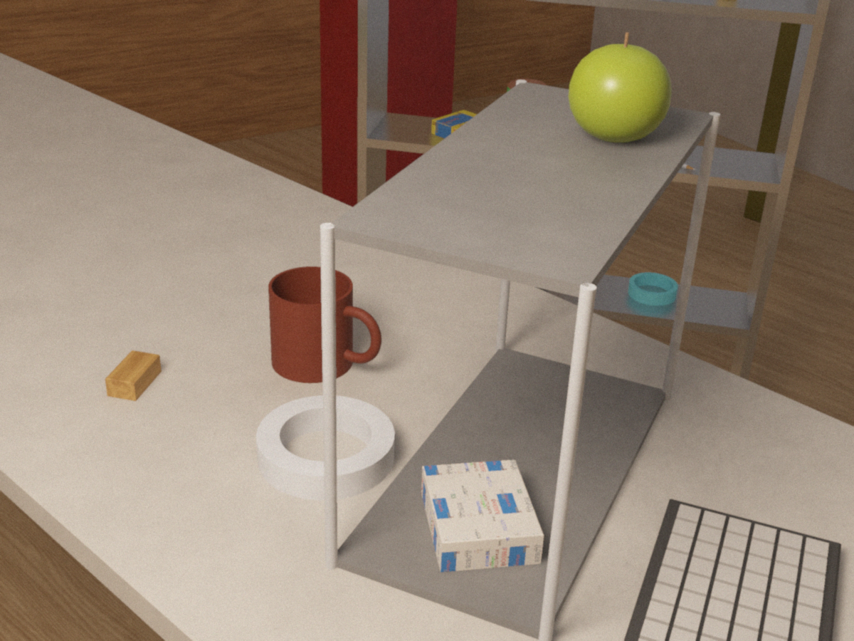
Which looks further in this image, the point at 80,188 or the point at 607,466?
the point at 80,188

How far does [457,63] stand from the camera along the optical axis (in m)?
4.04

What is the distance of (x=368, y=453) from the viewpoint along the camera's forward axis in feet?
2.87

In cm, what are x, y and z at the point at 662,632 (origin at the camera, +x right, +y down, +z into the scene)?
(15.8, 20.9, 72.6)

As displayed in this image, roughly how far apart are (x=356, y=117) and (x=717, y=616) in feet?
7.58

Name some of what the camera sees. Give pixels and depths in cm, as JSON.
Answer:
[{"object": "block", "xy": [133, 375], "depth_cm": 97.1}, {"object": "box", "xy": [480, 516], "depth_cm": 79.4}]

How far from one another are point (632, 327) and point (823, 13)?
1.05m

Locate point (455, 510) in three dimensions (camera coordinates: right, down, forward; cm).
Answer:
(2.1, 14.0, 79.9)

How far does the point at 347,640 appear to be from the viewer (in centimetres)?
73.3

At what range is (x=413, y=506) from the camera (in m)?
0.85

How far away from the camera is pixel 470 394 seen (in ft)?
3.23

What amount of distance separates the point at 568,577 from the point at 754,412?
0.999 feet

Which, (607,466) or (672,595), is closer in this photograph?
(672,595)

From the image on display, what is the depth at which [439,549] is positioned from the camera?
781 millimetres

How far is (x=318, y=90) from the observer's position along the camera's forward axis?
12.354 feet

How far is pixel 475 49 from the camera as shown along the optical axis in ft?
13.29

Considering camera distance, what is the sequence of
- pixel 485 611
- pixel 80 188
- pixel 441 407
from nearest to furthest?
pixel 485 611 < pixel 441 407 < pixel 80 188

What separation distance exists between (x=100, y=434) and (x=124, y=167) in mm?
614
